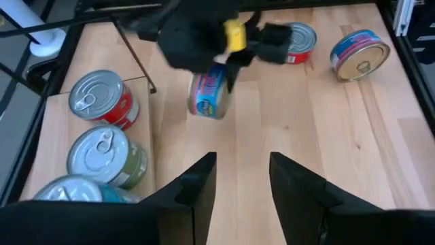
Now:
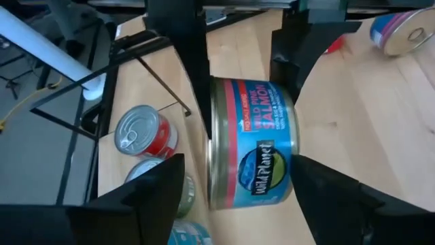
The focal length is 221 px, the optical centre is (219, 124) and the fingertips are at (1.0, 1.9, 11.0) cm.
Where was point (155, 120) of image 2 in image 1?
[119, 88]
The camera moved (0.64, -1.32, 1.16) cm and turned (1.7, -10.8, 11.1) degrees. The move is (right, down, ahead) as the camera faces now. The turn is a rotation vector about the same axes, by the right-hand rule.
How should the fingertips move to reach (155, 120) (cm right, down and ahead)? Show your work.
In image 1: (119, 88)
Lens distortion: small
Corrected for the turn = (119, 88) rotated by (-1.7, 10.8, -11.1) degrees = (162, 111)
Parallax in y = 111 − 120 = -9 px, too small to triangulate
Depth by eye ≈ 34.3 cm
Right of the camera = (x − centre x) × depth ÷ focal length = (155 − 219) × 34.3 ÷ 221 = -9.9 cm
Down from the camera = (y − centre y) × depth ÷ focal length = (120 − 124) × 34.3 ÷ 221 = -0.6 cm
Offset = (right, down, depth) − fingertips = (-9.9, -0.6, 34.3) − (1.0, 1.9, 11.0) = (-10.9, -2.5, 23.3) cm
Would closing now pinch that exact spot? no
